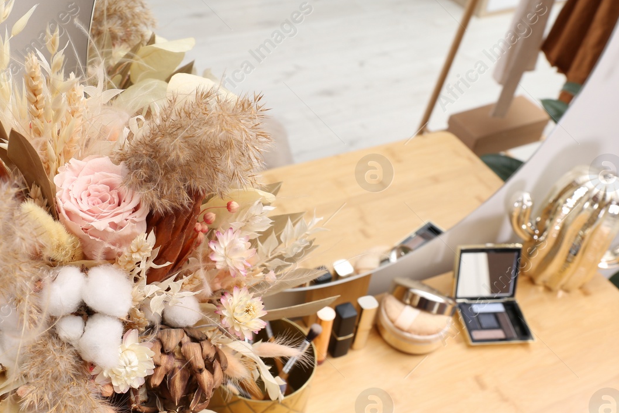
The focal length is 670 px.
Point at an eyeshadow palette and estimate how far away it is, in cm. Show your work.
Position in the image: (490, 293)
Opposite edges: (480, 245), (499, 343)
Size in the image = √((499 - 480)² + (343 - 245)²) = 100 px
Physical size ≈ 9.8 cm
Depth = focal length × physical size / size in the image = 670 × 9.8 / 100 = 65.7 cm
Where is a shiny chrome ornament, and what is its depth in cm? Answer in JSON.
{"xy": [576, 229], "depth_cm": 64.8}
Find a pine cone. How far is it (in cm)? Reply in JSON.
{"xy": [186, 370], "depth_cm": 35.8}
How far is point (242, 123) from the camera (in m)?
0.328
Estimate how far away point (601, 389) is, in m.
0.627
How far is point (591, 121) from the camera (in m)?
0.661
